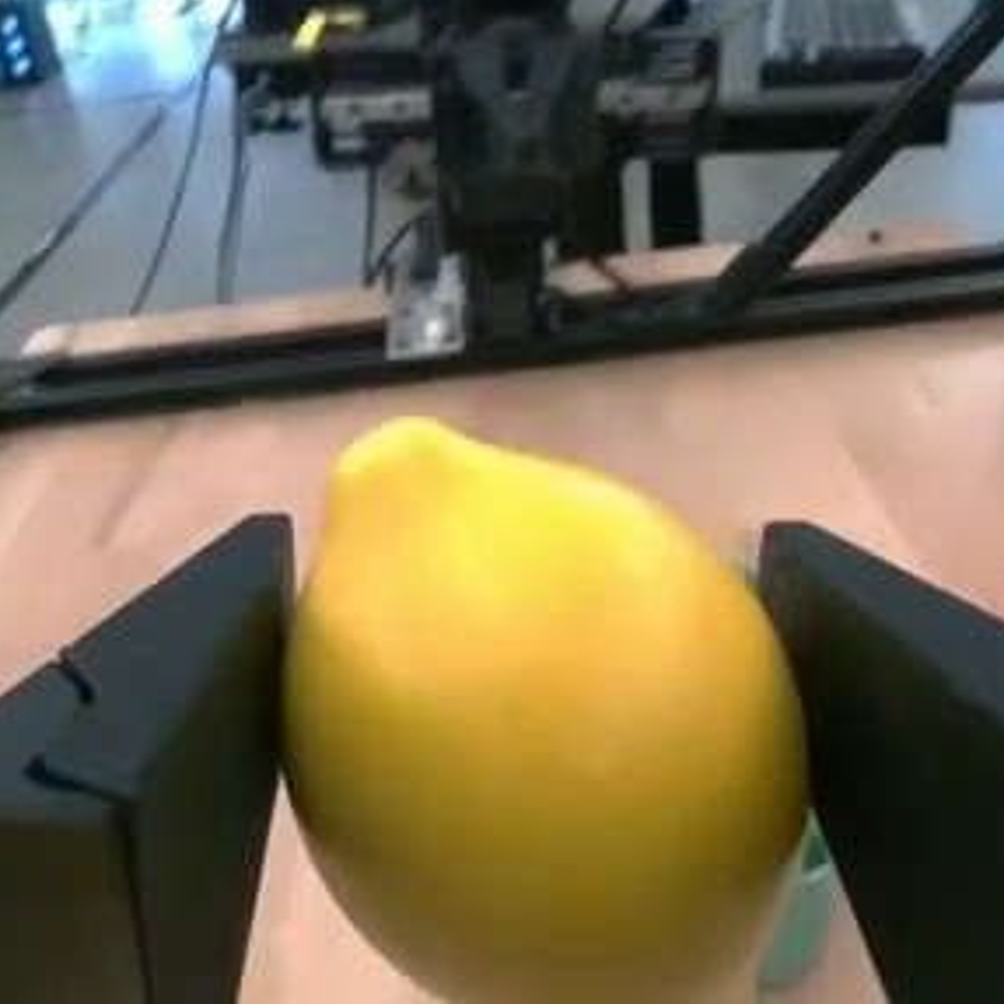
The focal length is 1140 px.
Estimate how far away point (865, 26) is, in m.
1.09
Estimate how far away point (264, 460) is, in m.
0.69
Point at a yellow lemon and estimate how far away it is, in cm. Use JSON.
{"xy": [540, 690], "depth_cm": 8.3}
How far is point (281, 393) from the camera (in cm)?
76.1
